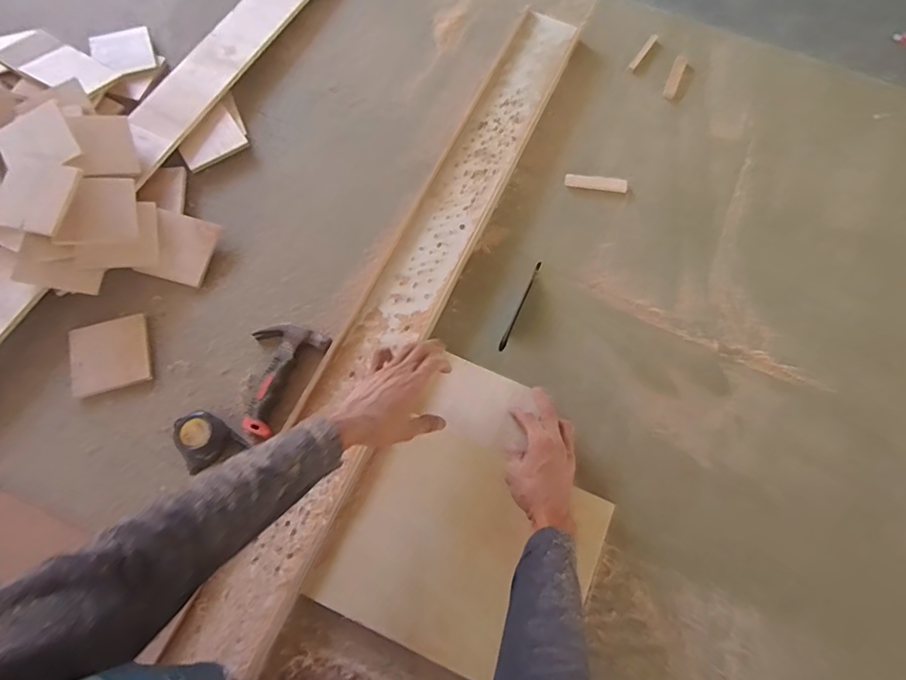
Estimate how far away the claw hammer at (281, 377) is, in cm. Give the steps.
Opposite edges: (317, 330), (249, 435)
True size across the line of sight: about 17.3 cm
Apparent size = sqrt((317 - 249)^2 + (435 - 330)^2) = 125 px
Focal length: about 500 px
Depth = focal length * true size / apparent size = 500 * 17.3 / 125 = 69.2 cm
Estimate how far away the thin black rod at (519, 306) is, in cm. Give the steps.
Opposite edges: (539, 261), (499, 351)
True size across the line of sight: about 14.8 cm
Apparent size = sqrt((539 - 499)^2 + (351 - 261)^2) = 98 px
Depth = focal length * true size / apparent size = 500 * 14.8 / 98 = 75.5 cm
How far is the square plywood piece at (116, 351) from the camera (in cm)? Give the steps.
Opposite edges: (69, 365), (150, 345)
True size across the line of sight: about 11.6 cm
Apparent size = sqrt((150 - 69)^2 + (365 - 345)^2) = 83 px
Depth = focal length * true size / apparent size = 500 * 11.6 / 83 = 69.9 cm
